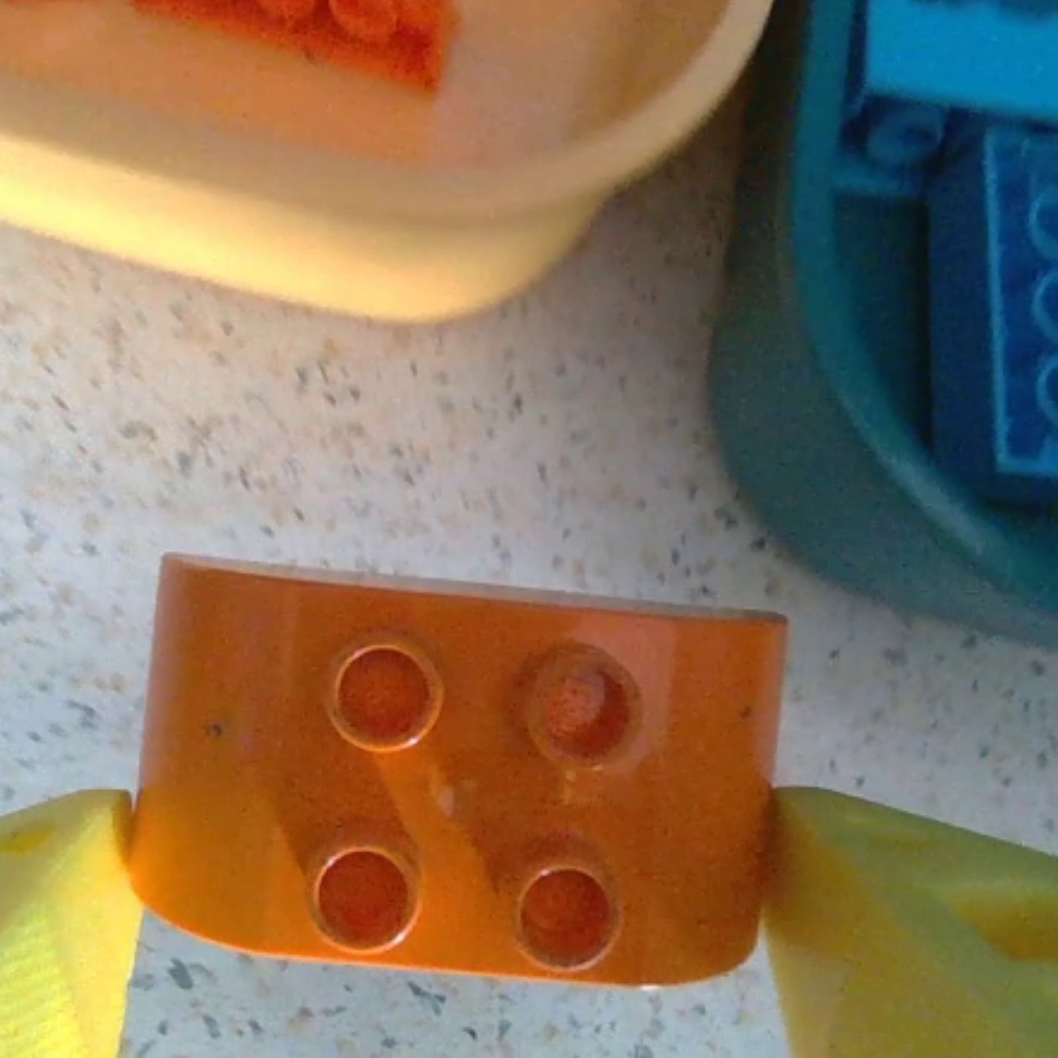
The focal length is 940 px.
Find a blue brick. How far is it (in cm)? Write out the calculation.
Pixel: (1052, 387)
Endpoints: (1045, 133), (1057, 498)
Span in the image = √((1057 - 1045)² + (498 - 133)²) = 365 px
True span ≈ 6.6 cm
Depth = focal length × true span / span in the image = 940 × 6.6 / 365 = 17.0 cm
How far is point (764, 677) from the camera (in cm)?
8.3
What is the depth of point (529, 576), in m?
0.171
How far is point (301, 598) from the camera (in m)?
0.080
